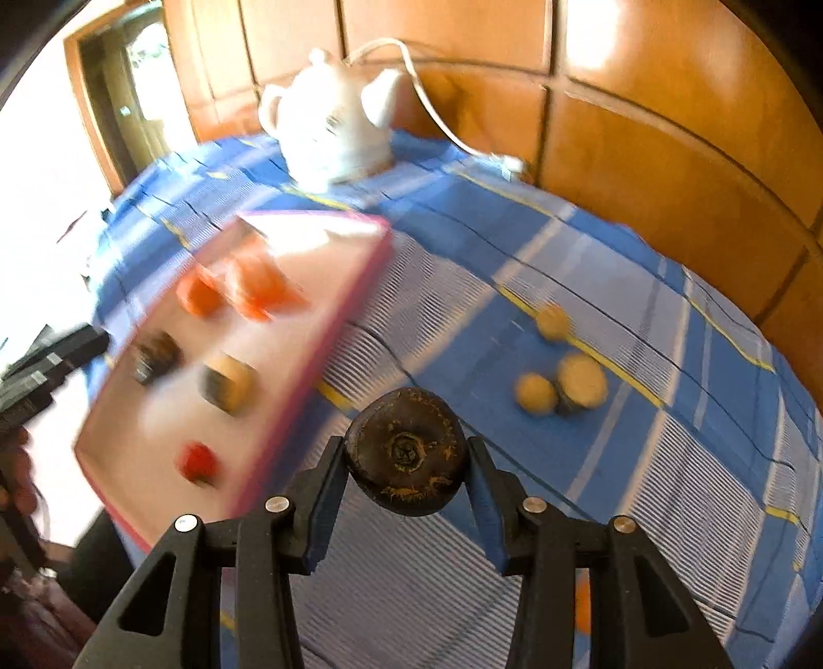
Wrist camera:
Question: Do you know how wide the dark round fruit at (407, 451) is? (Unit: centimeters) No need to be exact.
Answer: 4 centimeters.

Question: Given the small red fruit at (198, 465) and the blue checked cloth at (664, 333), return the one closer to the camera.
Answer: The small red fruit.

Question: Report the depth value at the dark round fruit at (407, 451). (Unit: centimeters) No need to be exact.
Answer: 10 centimeters.

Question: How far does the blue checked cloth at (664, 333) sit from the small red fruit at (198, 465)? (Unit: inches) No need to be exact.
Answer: 15 inches.

